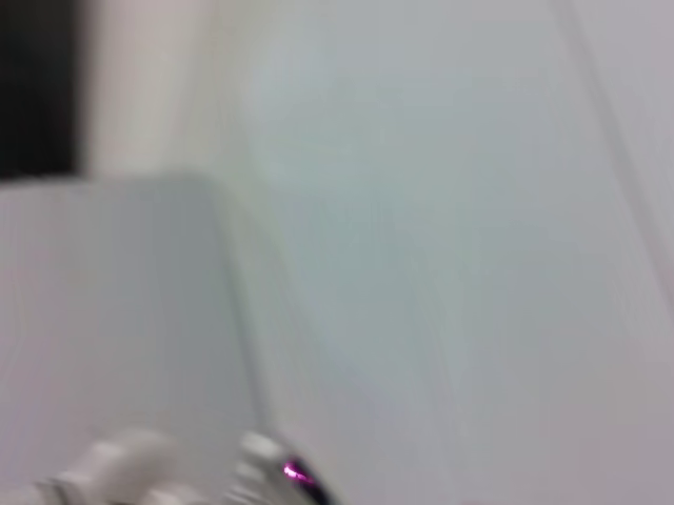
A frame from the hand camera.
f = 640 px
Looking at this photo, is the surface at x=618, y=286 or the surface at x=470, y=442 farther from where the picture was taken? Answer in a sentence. In this photo, of the surface at x=618, y=286 and the surface at x=470, y=442, the more distant one is the surface at x=470, y=442.
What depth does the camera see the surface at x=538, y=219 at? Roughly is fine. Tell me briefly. The surface at x=538, y=219 sits 44 cm from the camera.
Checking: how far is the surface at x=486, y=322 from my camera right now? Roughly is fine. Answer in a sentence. The camera sees the surface at x=486, y=322 at a depth of 49 cm.
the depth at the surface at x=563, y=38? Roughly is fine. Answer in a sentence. The distance between the lens and the surface at x=563, y=38 is 42 cm.
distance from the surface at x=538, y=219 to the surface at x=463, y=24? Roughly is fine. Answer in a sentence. The direct distance between the surface at x=538, y=219 and the surface at x=463, y=24 works out to 16 cm.
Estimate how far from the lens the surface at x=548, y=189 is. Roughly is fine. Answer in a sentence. The distance from the camera to the surface at x=548, y=189 is 44 cm.
